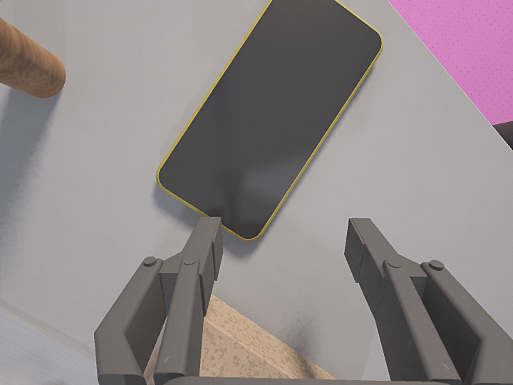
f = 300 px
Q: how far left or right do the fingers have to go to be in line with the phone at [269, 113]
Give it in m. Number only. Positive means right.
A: -0.008
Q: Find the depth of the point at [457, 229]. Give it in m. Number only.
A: 0.197
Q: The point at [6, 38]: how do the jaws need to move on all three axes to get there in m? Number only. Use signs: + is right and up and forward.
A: [-0.120, 0.091, 0.008]
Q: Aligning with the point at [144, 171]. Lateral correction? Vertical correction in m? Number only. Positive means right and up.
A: [-0.082, 0.022]
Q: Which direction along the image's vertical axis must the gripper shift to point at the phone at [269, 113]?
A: up
